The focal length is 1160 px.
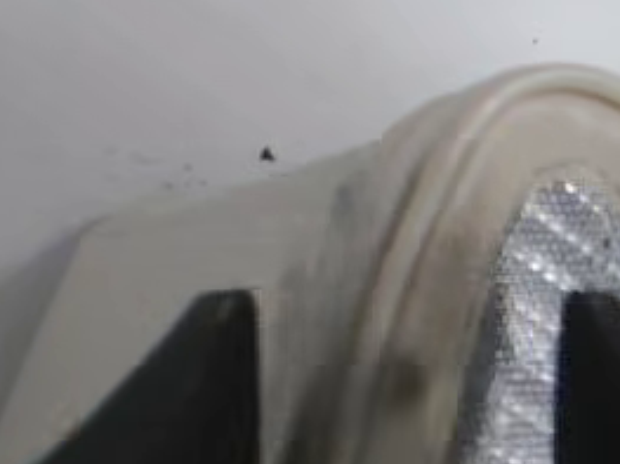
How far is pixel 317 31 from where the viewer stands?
299mm

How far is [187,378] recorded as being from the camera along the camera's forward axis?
0.100 meters

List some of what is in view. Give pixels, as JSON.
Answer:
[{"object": "bag", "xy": [571, 128]}]

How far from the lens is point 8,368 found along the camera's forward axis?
26.8 cm

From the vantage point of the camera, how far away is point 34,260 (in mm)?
271

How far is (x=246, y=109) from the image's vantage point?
11.45 inches

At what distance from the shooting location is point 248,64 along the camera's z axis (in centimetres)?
29.2

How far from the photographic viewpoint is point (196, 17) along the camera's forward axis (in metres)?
0.288

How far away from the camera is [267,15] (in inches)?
11.59
